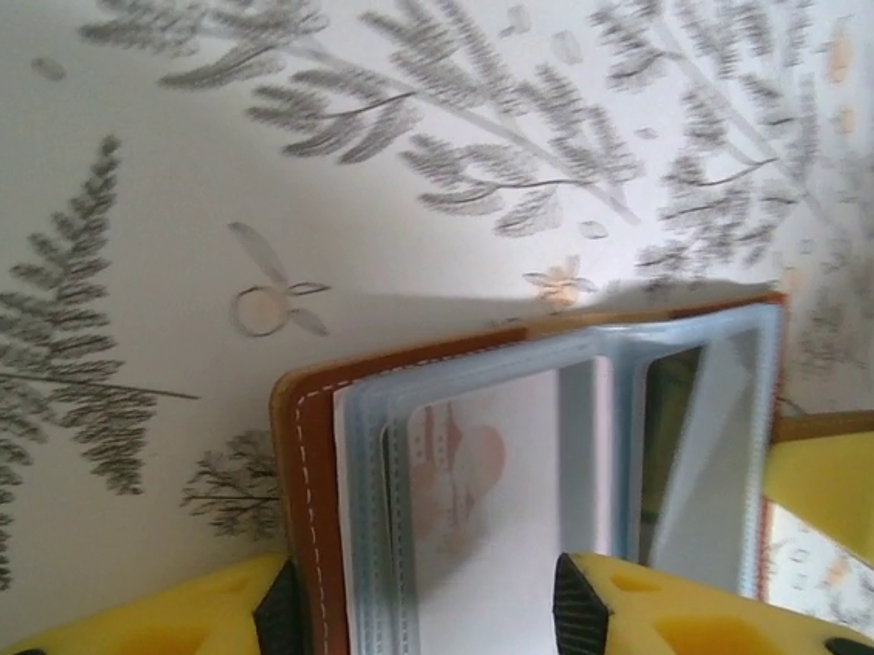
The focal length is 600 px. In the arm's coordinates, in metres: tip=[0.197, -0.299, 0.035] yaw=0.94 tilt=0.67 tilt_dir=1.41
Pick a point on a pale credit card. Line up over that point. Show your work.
Pale credit card: at (494, 546)
Going straight down, the gripper lands at: (393, 552)
Offset right in the picture ≈ 0.025 m
Offset up in the picture ≈ -0.008 m
Picture right, in the arm's axes = (cos(yaw), sin(yaw)) = (cos(0.94), sin(0.94)) = (0.590, 0.808)
Picture up, in the arm's axes = (-sin(yaw), cos(yaw)) = (-0.808, 0.590)
Move = offset right × picture right + offset up × picture up = 0.025 × (0.590, 0.808) + (-0.008) × (-0.808, 0.590) = (0.021, 0.015) m
New position = tip + move = (0.197, -0.299) + (0.021, 0.015) = (0.218, -0.284) m
Distance to move = √(0.021² + 0.015²) = 0.026 m
Already lined up (within 0.02 m)? 0.026 ≥ 0.02, so no
